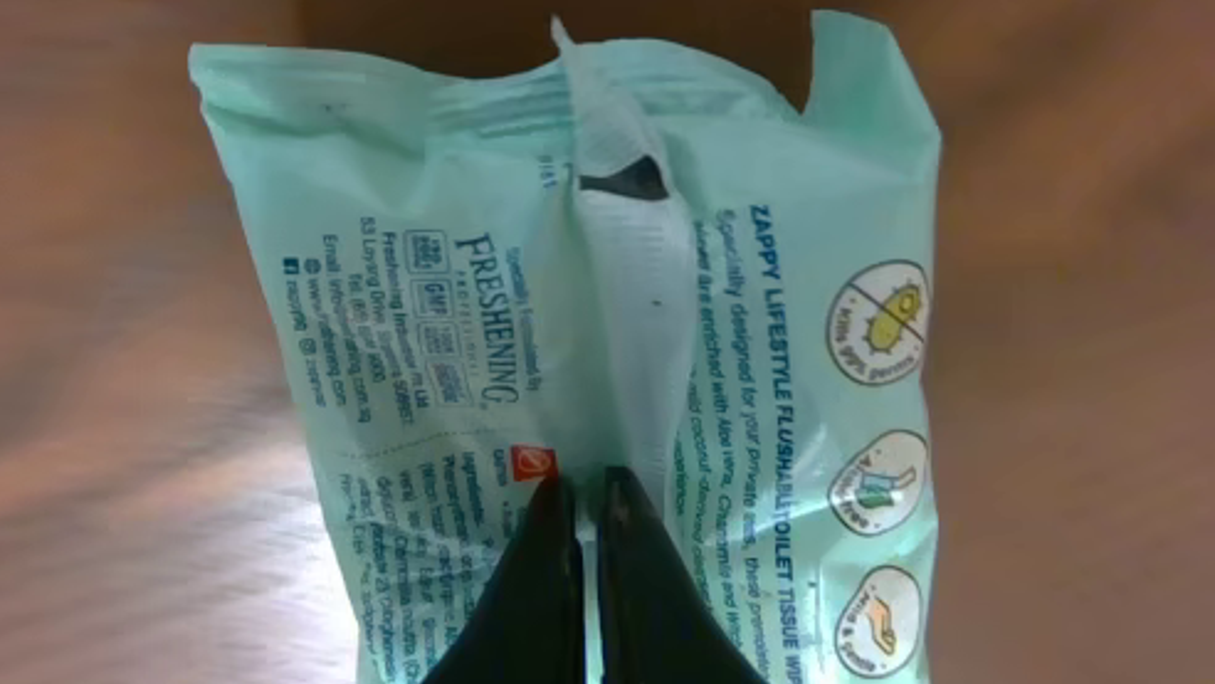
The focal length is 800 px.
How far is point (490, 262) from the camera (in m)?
0.086
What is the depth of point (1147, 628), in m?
0.119
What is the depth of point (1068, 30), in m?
0.101
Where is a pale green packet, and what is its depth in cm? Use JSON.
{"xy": [475, 258], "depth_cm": 8.6}
